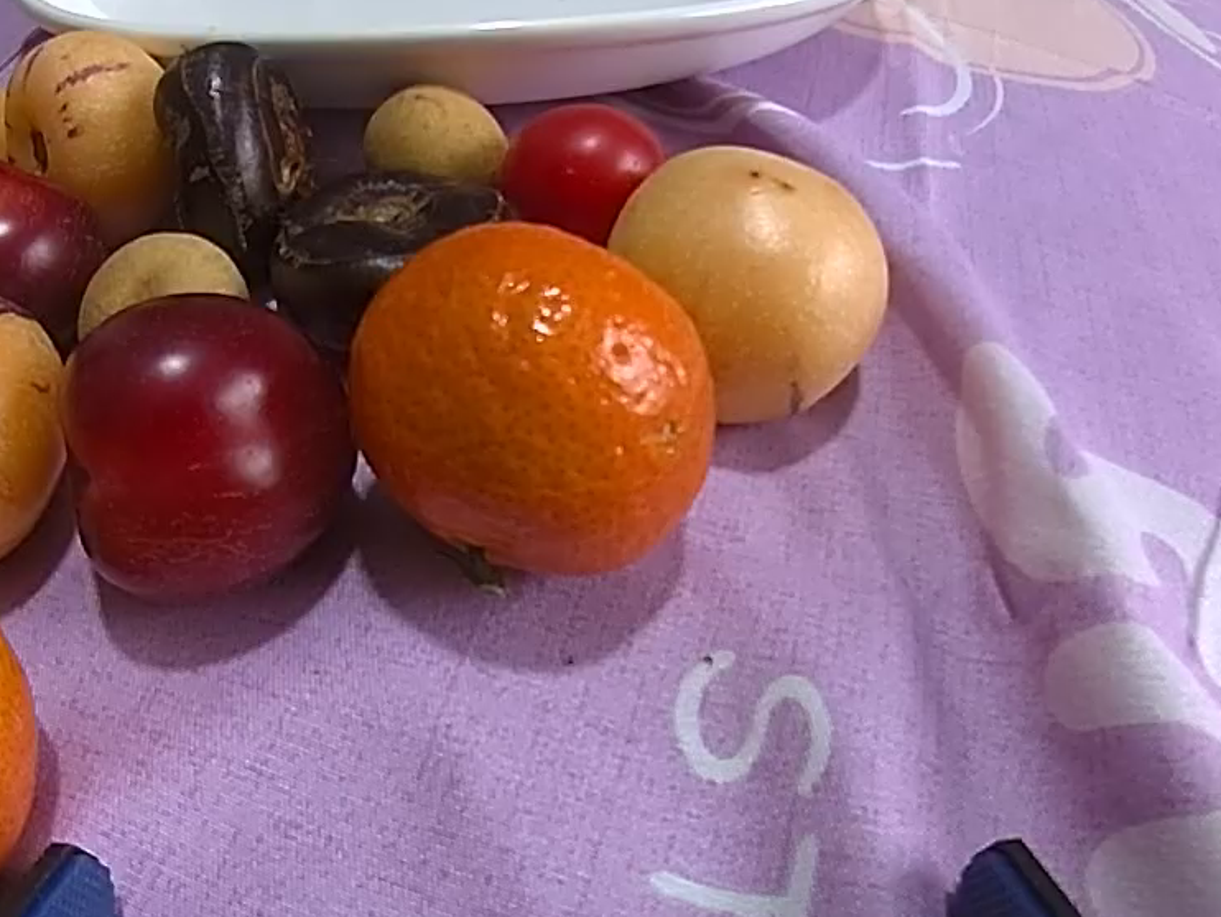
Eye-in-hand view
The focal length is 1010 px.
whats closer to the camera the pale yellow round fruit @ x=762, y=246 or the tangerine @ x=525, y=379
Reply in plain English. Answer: The tangerine is closer to the camera.
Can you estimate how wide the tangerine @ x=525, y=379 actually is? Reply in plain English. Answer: 1.8 inches
